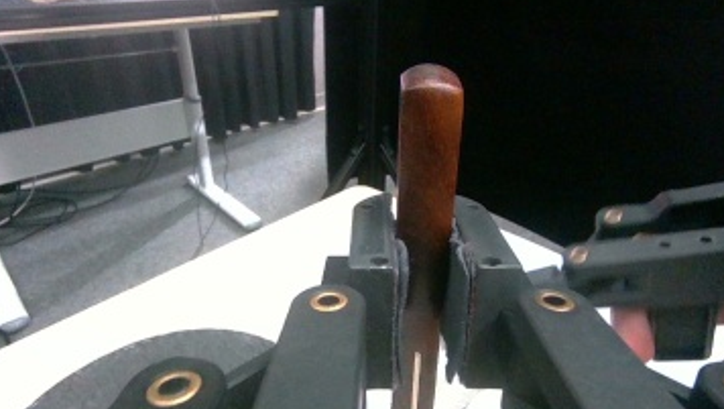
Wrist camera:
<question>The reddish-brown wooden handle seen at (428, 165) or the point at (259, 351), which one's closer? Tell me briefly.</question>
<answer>The nearer one is the reddish-brown wooden handle seen at (428, 165).</answer>
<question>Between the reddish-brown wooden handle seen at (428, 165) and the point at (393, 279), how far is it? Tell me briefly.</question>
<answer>About 2.3 centimetres apart.</answer>
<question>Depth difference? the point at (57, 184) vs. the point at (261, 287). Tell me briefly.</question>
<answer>Around 145.5 centimetres deeper.</answer>
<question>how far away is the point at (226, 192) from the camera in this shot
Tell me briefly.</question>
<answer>Around 186.4 centimetres.</answer>
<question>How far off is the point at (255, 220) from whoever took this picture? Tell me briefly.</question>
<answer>165.4 centimetres from the camera.</answer>
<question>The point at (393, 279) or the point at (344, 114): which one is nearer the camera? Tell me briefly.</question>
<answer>Looks like the point at (393, 279).</answer>
